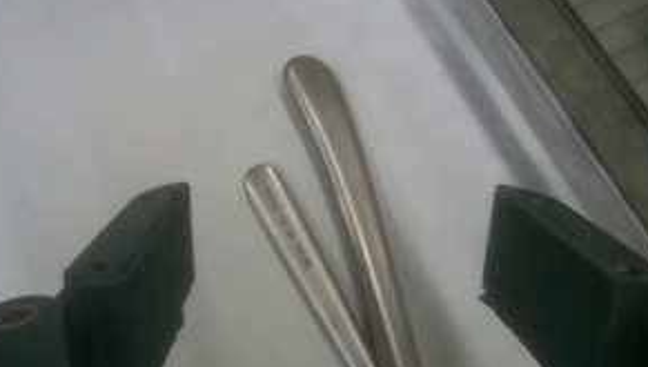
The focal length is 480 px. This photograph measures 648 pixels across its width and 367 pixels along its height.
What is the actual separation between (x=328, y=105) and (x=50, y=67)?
0.358 ft

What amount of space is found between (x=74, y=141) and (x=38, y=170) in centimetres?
1.6

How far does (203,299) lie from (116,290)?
9.1cm

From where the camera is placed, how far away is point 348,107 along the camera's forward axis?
16.2cm

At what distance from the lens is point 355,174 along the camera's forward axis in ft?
0.510

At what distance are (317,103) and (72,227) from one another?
9.4cm

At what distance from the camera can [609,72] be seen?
128mm

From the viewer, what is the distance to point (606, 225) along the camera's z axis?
0.148 meters

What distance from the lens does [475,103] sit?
6.34 inches

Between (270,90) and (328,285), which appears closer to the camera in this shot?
(328,285)

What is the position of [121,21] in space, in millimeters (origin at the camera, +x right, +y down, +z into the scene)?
(-78, -63, 181)

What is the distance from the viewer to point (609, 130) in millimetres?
139

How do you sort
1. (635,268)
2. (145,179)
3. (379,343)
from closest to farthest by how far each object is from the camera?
(635,268) < (379,343) < (145,179)

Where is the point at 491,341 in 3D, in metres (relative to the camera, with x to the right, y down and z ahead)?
(0.048, 0.046, 0.142)

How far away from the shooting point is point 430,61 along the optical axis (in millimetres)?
166

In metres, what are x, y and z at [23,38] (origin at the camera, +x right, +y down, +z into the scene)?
(-0.119, -0.057, 0.182)

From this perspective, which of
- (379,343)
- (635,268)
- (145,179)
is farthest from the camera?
(145,179)

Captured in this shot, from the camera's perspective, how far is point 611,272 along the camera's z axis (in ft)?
0.226

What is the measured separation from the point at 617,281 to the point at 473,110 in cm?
10.0

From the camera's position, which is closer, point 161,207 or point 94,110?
point 161,207

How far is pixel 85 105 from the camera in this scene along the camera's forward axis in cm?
17.2

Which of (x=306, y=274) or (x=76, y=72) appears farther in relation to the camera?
(x=76, y=72)

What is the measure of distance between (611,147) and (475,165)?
1.45 inches
